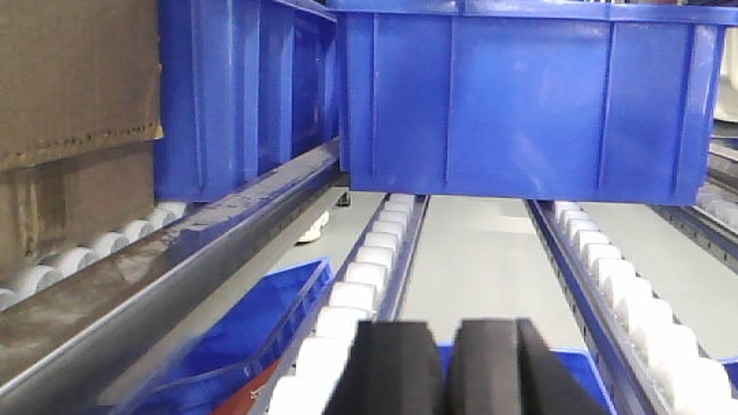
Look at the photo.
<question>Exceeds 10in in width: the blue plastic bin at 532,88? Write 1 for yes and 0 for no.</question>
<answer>0</answer>
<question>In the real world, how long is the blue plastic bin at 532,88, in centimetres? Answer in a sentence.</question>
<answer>A ruler laid along the blue plastic bin at 532,88 would read about 31.9cm.</answer>
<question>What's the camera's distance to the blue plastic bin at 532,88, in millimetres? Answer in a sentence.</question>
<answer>Relative to the camera, the blue plastic bin at 532,88 sits at a depth of 602mm.</answer>
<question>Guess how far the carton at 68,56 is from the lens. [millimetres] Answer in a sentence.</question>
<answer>The z-distance from the camera to the carton at 68,56 is 365mm.</answer>
